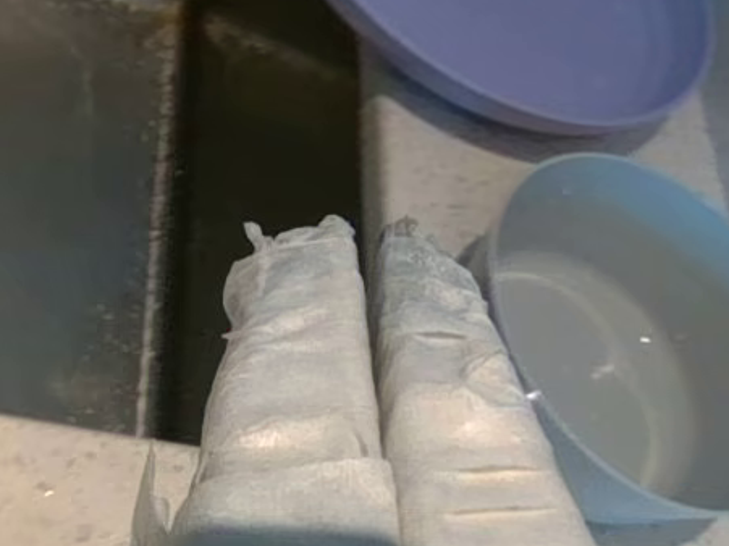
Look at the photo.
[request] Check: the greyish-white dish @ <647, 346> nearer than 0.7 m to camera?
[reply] Yep
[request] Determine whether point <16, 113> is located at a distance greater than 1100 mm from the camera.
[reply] Nope
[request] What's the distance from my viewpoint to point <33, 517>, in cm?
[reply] 24.8 cm
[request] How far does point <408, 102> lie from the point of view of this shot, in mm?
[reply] 395 mm
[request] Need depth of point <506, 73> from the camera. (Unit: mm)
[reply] 397 mm
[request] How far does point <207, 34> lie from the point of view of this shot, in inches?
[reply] 24.8 in
